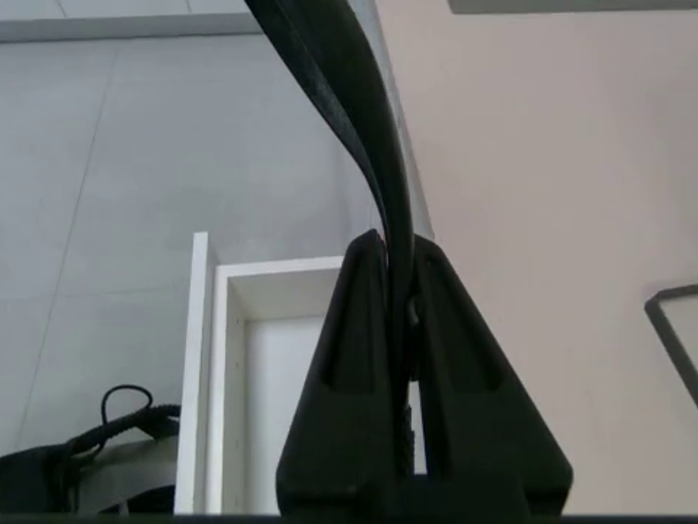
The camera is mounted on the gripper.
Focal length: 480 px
### Depth to the spot at pixel (309, 242), please. I need it in cm. Roughly is fine. Format: JSON
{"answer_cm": 119}

### Estimate the camera's range to the spot at pixel (26, 189). I need it in cm. Roughly is fine. Format: JSON
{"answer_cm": 134}

### So which is further, the spot at pixel (269, 205) or the spot at pixel (143, 354)? Format: JSON
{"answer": "spot at pixel (269, 205)"}

### How far would I have to move to get from the spot at pixel (143, 354) to the spot at pixel (309, 242) in a straight line in cm? Roughly is fine. Format: JSON
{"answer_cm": 46}

### Estimate the distance between the camera and the spot at pixel (646, 402). I need it in cm. Roughly is fine. Format: JSON
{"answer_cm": 23}

### What's the range from the camera to the spot at pixel (198, 166) in cm? Roughly is fine. Format: JSON
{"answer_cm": 134}

